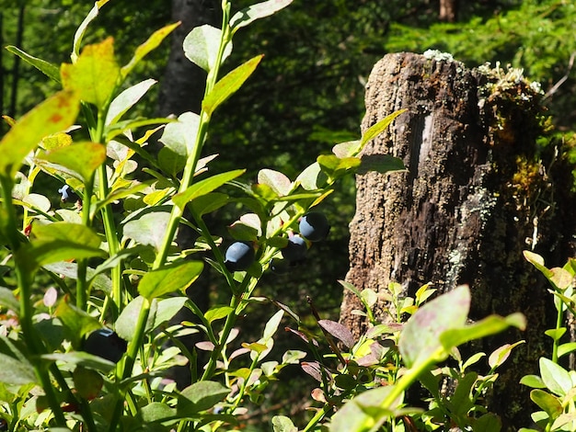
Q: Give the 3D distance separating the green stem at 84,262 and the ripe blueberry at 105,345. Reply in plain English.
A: Around 1.8 centimeters, point to point.
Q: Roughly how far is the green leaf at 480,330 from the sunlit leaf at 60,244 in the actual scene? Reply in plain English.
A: It comes to 7.7 centimeters.
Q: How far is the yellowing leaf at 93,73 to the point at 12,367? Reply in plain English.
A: I'd say 5.8 centimeters.
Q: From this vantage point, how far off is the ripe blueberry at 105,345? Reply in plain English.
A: Looks like 20.9 centimeters.
